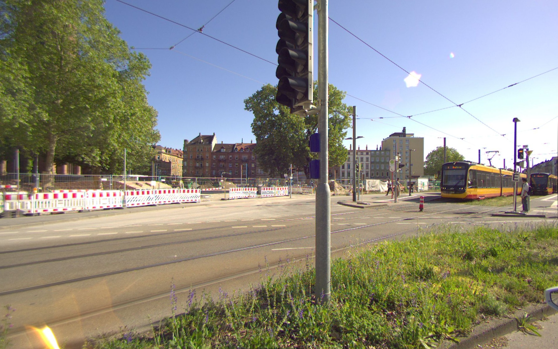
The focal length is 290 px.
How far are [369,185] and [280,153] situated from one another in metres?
17.1

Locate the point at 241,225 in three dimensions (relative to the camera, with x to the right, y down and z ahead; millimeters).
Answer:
(-1328, 1549, 9515)

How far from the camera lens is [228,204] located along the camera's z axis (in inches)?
766

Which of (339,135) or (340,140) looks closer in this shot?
(339,135)

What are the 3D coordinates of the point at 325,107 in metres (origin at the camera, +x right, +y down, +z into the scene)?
(0.47, -0.70, 3.02)

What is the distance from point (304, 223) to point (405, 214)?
19.1 feet

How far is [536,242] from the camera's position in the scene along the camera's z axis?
5.95 meters

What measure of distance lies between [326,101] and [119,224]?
963 centimetres

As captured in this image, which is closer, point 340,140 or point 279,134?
point 279,134

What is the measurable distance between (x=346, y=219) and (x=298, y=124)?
40766mm

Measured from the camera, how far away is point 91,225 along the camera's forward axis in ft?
32.3

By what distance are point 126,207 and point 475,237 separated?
54.9 ft

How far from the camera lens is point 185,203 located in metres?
19.5

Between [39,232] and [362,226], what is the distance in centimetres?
968

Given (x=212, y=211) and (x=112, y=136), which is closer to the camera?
(x=212, y=211)

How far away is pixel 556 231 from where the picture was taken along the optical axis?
685cm

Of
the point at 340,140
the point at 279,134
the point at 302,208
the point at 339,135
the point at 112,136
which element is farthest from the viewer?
the point at 340,140

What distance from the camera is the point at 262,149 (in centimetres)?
5349

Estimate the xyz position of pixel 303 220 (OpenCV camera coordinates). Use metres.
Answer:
(0.85, 1.59, 10.80)

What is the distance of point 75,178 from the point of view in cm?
5761

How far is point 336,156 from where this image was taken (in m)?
52.6

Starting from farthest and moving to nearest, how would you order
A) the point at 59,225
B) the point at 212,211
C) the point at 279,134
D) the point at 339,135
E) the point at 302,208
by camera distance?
1. the point at 339,135
2. the point at 279,134
3. the point at 302,208
4. the point at 212,211
5. the point at 59,225

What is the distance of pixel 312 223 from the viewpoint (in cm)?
1024
